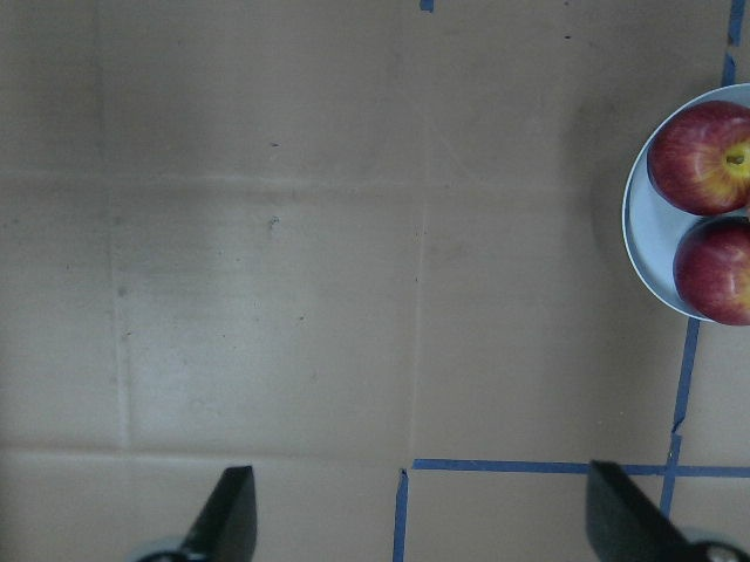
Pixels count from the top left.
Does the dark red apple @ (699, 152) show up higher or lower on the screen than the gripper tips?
higher

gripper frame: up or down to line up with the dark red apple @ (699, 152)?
up

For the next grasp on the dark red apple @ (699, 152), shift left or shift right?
right

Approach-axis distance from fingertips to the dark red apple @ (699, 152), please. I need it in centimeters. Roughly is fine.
21 centimeters

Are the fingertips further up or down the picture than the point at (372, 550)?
up

